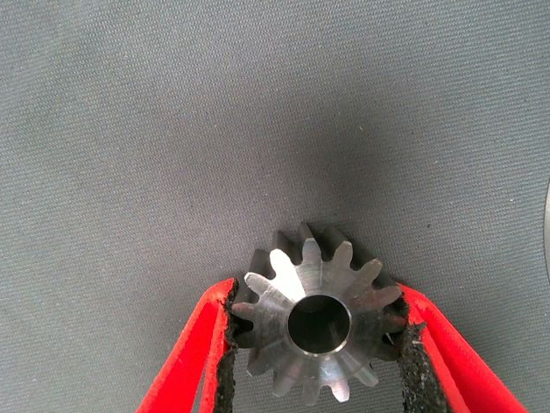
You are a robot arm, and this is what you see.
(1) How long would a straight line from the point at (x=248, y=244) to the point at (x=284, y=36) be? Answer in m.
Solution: approx 0.058m
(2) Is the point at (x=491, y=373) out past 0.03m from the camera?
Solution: yes
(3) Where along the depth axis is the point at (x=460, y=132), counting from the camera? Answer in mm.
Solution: Estimated at 96mm.
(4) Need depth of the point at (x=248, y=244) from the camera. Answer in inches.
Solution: Its depth is about 3.9in.
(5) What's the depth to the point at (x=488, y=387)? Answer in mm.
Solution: Depth: 61mm.
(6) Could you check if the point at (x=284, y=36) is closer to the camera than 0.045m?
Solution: no
